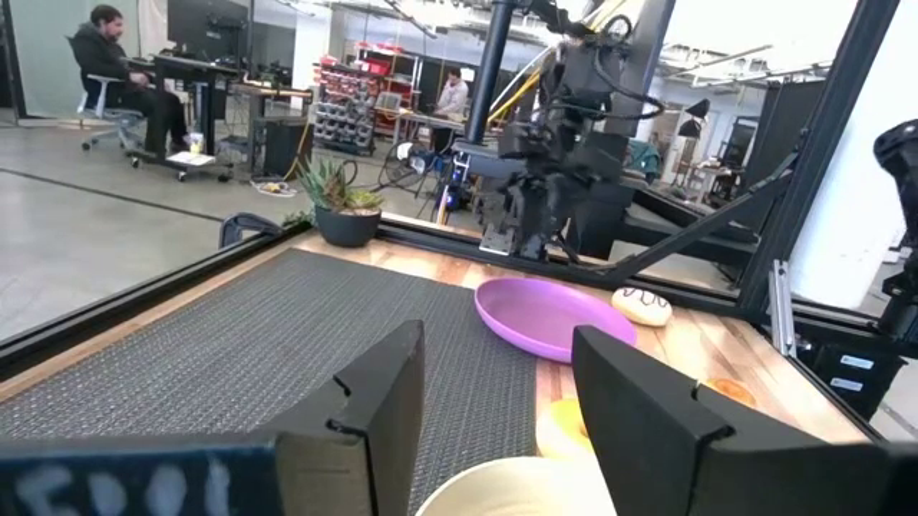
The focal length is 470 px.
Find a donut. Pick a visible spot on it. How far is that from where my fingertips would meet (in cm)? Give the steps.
Where the fingertips would meet: pixel (506, 344), depth ≈ 11.0 cm
Donut: pixel (639, 303), depth ≈ 70.3 cm
Forward = object depth - fingertip depth = 70.3 - 11.0 = 59.3 cm
Right of the fingertips ≈ 25.6 cm
Down from the fingertips ≈ 4.1 cm
Distance = √(forward² + right² + down²) = √(59.3² + 25.6² + 4.1²) = 64.7 cm
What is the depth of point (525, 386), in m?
0.462
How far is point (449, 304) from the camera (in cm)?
60.4
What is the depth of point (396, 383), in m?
0.074
